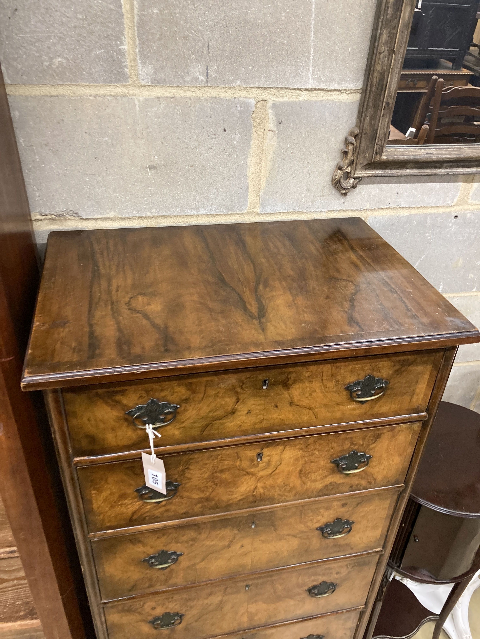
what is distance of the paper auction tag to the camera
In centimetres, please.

The distance from the camera to the paper auction tag is 89 centimeters.

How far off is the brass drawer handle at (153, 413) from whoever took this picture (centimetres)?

From where the picture was taken, the brass drawer handle at (153, 413) is about 85 centimeters away.

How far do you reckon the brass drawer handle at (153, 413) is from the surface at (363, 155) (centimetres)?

Going straight from the brass drawer handle at (153, 413) to the surface at (363, 155) covers 57 centimeters.

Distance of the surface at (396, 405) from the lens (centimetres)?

In this image, the depth of the surface at (396, 405) is roughly 94 centimeters.

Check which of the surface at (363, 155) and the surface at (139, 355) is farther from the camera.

Between the surface at (363, 155) and the surface at (139, 355), the more distant from the lens is the surface at (363, 155).

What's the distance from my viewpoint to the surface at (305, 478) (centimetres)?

The depth of the surface at (305, 478) is 98 centimeters.

